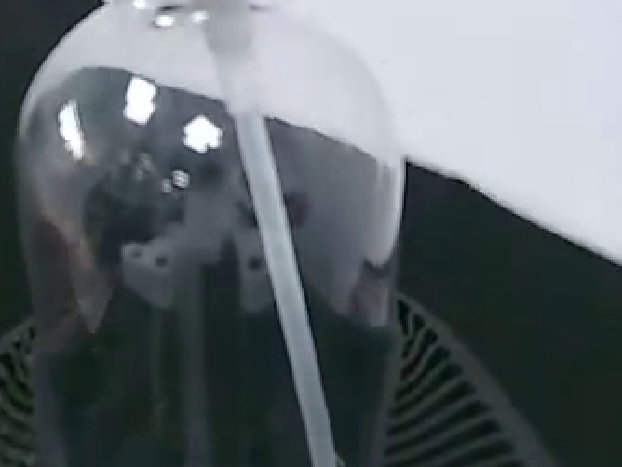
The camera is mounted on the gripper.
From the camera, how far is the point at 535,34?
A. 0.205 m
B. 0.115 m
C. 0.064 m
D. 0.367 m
D. 0.367 m

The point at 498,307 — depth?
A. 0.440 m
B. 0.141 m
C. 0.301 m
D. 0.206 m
C. 0.301 m

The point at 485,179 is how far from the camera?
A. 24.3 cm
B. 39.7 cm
B. 39.7 cm

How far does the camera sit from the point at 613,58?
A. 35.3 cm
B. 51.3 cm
A. 35.3 cm

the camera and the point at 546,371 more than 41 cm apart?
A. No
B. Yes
A. No

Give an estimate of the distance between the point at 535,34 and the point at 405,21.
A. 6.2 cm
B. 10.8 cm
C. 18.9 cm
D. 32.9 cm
A. 6.2 cm

